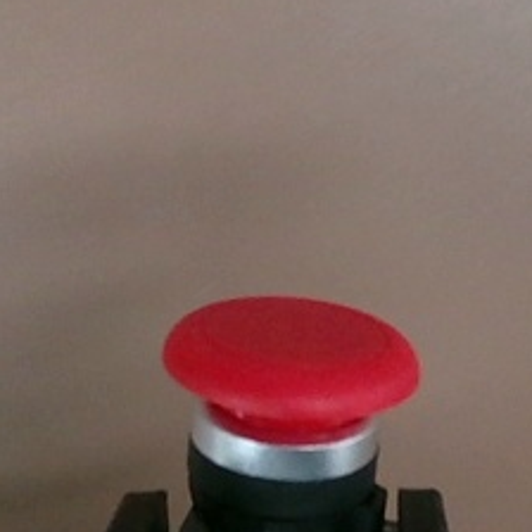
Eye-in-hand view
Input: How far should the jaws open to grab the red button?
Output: Around 3.6 cm
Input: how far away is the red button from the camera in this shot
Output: Around 12.9 cm
